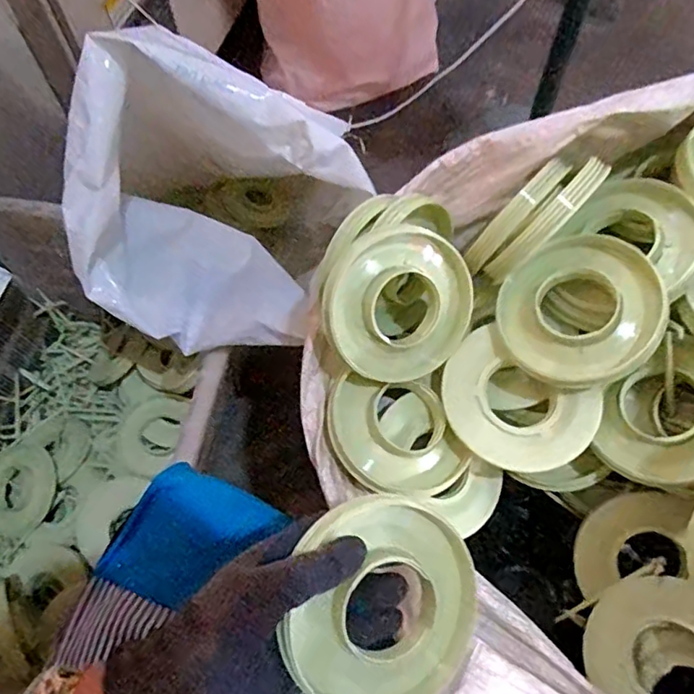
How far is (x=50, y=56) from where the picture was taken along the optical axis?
86.1cm

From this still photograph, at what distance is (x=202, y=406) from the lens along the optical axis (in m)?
0.677

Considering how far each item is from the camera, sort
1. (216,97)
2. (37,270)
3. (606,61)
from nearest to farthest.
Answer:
(216,97) < (37,270) < (606,61)

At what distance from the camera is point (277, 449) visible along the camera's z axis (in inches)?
33.76

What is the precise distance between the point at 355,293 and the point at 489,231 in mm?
129

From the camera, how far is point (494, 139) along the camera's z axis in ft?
1.648

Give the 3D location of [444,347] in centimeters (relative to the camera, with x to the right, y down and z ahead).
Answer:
(8.7, 0.0, 50.8)

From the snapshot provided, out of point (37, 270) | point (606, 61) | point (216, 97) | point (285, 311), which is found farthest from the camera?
point (606, 61)

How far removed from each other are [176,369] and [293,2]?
0.762 m

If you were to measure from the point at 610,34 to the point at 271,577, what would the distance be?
0.991m

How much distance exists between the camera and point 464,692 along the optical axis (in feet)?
1.317

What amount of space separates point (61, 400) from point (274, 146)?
0.617 meters

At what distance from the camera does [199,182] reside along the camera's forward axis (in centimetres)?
92.7

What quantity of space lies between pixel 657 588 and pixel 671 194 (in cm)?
33.7

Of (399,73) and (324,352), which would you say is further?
(399,73)

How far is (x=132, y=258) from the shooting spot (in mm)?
736

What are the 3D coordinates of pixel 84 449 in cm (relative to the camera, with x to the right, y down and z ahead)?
(-40.4, 15.7, 87.6)

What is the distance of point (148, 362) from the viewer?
898 mm

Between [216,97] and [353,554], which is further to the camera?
[216,97]

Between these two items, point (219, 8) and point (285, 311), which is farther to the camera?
point (219, 8)

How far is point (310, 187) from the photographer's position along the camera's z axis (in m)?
1.038

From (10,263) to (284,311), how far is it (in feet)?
1.498

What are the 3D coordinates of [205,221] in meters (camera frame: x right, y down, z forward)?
(-0.199, -0.177, 0.803)
